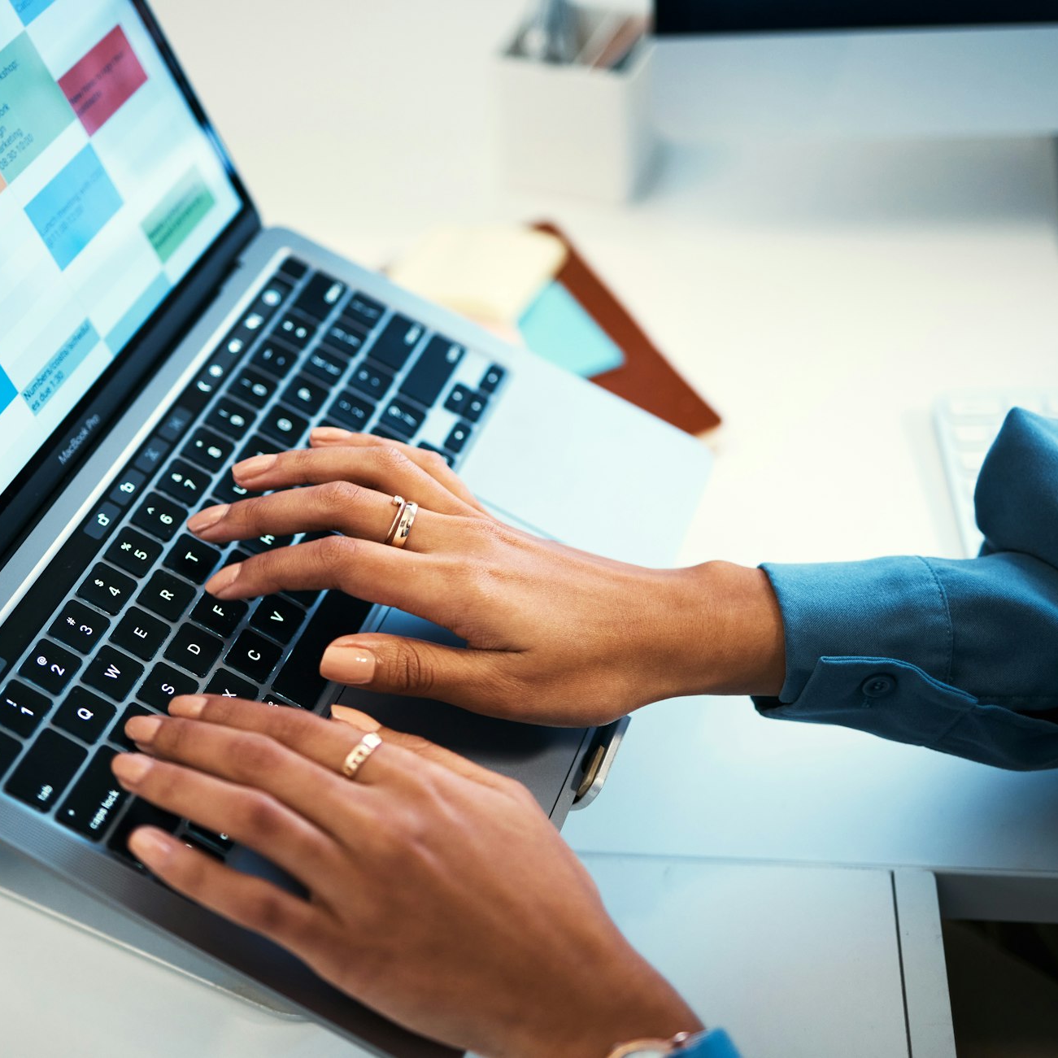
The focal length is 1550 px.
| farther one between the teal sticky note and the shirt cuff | The teal sticky note. |
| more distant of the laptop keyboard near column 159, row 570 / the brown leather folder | The brown leather folder. |
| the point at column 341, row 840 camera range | 49 centimetres. |
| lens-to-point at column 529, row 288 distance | 77 centimetres. |
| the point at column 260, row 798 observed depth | 49 centimetres. |
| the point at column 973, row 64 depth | 71 centimetres. |
